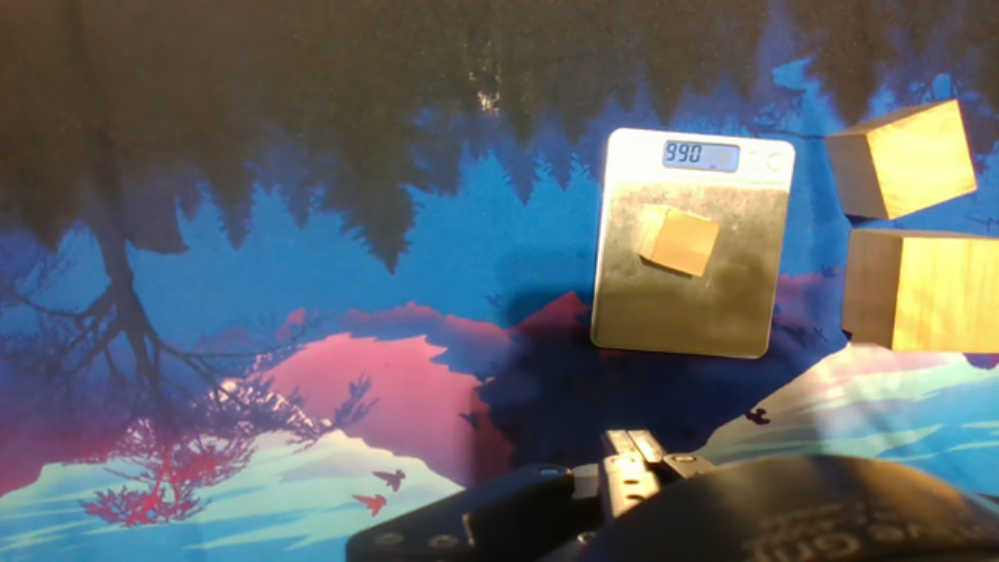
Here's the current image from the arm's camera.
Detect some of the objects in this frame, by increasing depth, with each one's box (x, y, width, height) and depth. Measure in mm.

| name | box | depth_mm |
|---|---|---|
| wooden block | [826, 100, 151, 119] | 364 |
| wooden block | [841, 229, 158, 124] | 368 |
| digital kitchen scale | [592, 130, 203, 227] | 370 |
| wooden block | [638, 206, 82, 70] | 371 |

